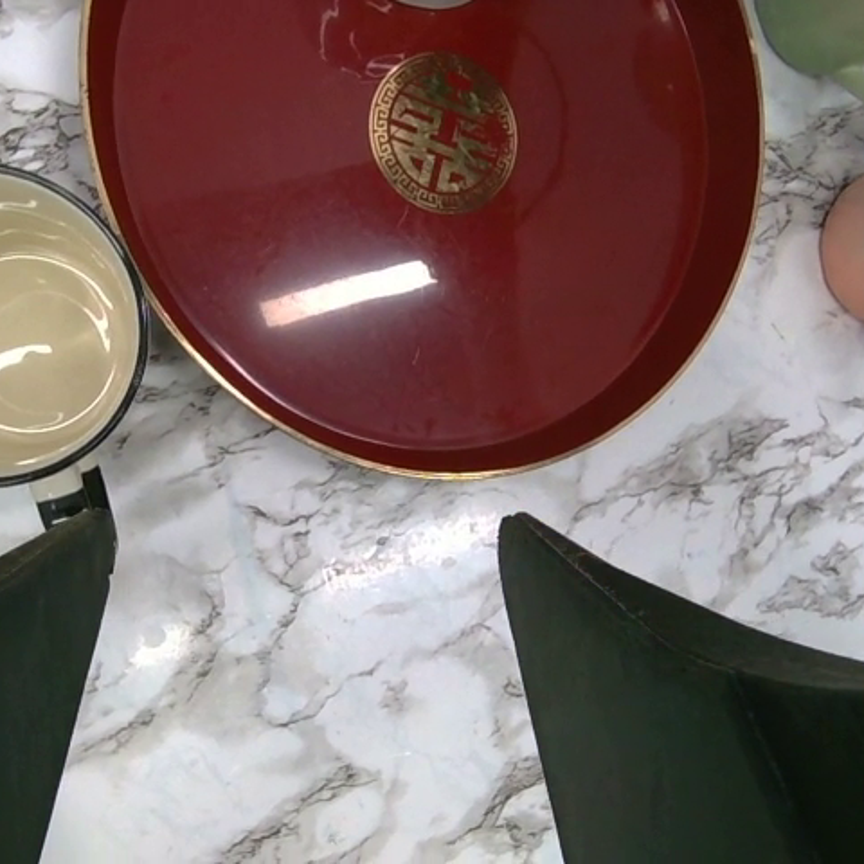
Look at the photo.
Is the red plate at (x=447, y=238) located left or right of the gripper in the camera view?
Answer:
right
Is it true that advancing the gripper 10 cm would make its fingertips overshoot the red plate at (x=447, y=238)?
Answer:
no
